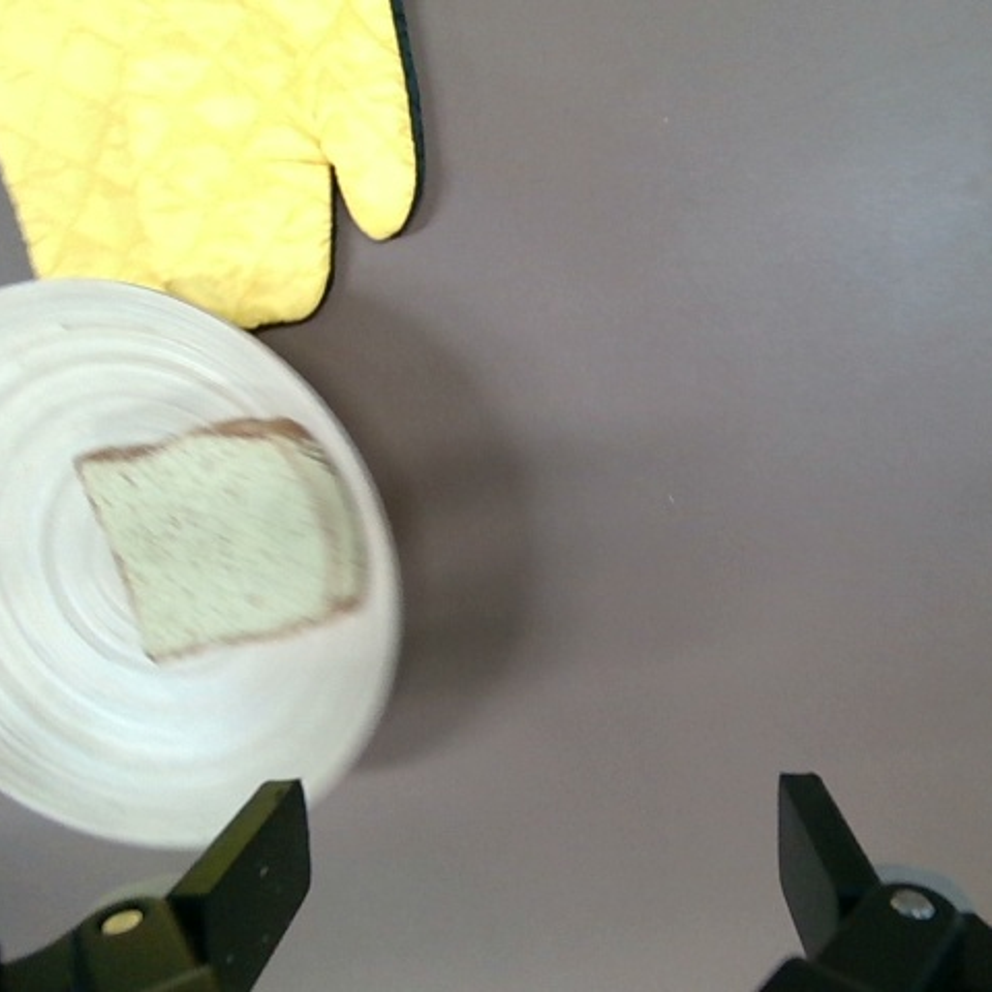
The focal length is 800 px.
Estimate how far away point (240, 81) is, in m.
0.41
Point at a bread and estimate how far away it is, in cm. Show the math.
Pixel: (230, 521)
Opposite edges: (204, 428), (251, 638)
Apparent span = √((251 - 204)² + (638 - 428)²) = 215 px
Real span ≈ 12.1 cm
Depth = focal length × real span / apparent span = 800 × 12.1 / 215 = 45.0 cm
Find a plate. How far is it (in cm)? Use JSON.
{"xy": [120, 745], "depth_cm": 48.2}
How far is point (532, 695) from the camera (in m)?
0.48
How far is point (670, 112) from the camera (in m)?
0.41
